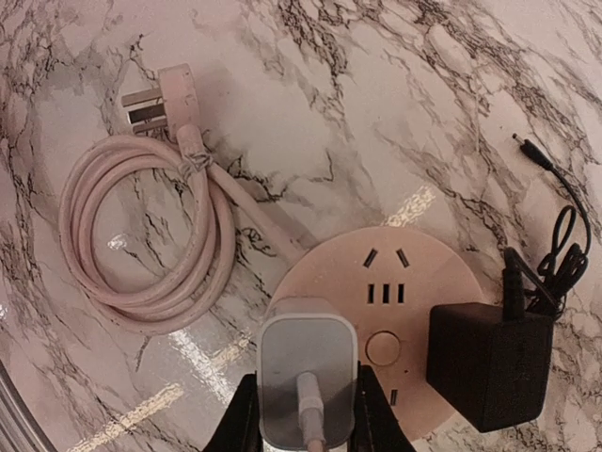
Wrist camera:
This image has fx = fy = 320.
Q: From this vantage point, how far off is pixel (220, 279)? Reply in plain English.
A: About 14.3 cm.
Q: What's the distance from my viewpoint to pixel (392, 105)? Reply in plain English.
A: 14.7 cm or so.
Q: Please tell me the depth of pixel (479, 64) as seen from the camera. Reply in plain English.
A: Close to 14.9 cm.
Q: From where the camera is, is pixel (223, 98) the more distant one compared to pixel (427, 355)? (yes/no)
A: yes
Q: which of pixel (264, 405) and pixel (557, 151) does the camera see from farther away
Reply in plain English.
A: Pixel (557, 151) is the more distant one.
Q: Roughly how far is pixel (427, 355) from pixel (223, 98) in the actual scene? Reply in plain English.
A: The distance is about 14.8 cm.
